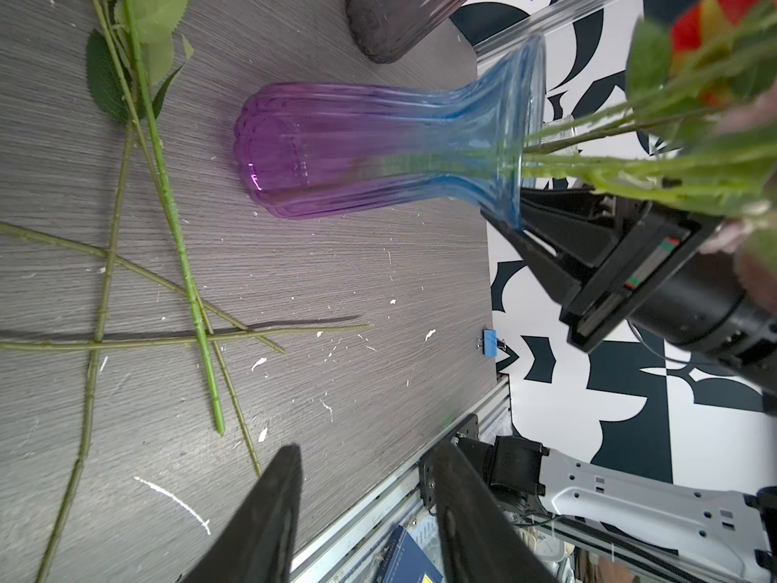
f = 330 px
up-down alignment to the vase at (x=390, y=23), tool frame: Up: 0.166 metres
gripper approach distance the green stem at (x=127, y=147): 0.167 metres
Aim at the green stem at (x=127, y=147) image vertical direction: Up
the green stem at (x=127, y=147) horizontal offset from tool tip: Left: 0.153 metres
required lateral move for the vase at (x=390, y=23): Right
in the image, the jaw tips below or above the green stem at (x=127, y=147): Below
